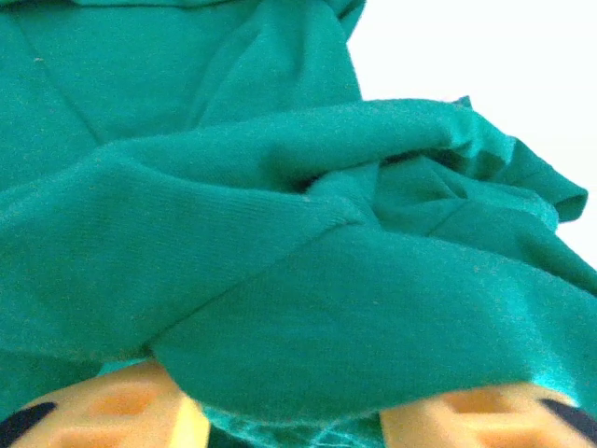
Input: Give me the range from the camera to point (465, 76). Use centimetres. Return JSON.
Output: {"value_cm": 25.6}
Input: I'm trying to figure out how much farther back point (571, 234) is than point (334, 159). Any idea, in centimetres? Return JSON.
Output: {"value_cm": 16.3}
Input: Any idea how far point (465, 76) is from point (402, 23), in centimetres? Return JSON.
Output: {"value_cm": 5.9}
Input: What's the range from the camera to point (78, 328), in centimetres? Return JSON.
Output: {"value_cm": 7.1}
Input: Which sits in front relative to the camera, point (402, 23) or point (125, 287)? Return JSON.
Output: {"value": "point (125, 287)"}
